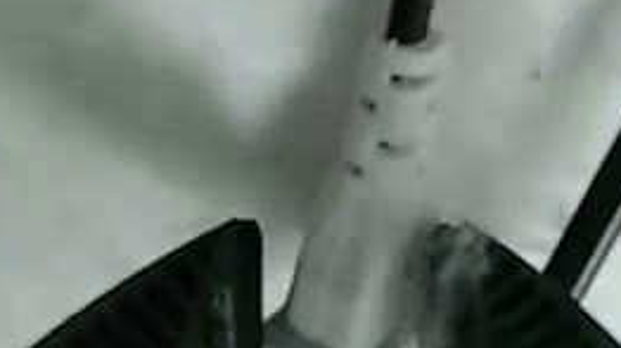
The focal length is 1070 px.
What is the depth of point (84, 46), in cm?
12.1
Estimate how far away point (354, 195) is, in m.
0.118
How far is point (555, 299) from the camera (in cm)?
11.4
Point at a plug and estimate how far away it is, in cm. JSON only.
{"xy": [342, 330], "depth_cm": 12.4}
